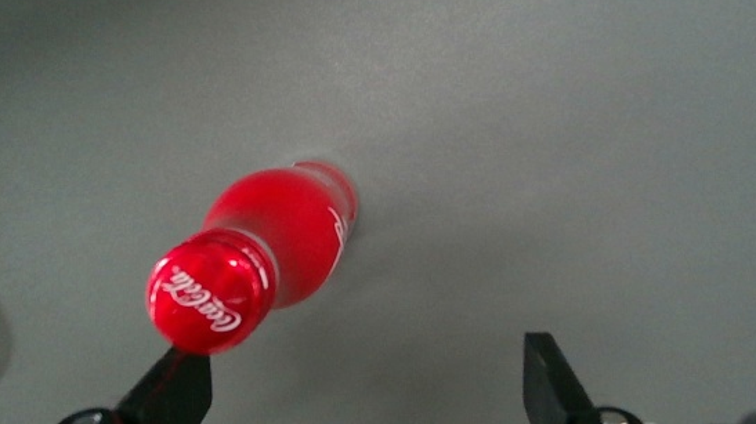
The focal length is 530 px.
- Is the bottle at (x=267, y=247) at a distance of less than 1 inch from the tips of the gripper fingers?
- no
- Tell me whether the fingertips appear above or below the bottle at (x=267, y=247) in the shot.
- below
